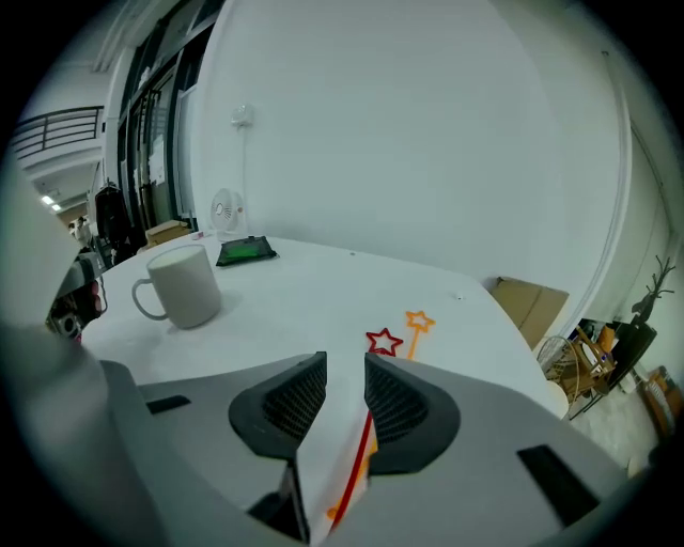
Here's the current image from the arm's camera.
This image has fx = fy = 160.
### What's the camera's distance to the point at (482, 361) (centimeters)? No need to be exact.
around 15 cm

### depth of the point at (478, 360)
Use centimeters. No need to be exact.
around 16 cm

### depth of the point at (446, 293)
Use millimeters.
around 297 mm

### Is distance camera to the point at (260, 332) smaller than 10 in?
yes

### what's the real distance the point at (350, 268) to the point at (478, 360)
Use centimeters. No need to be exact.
around 29 cm

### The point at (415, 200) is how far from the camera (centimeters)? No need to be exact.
around 47 cm

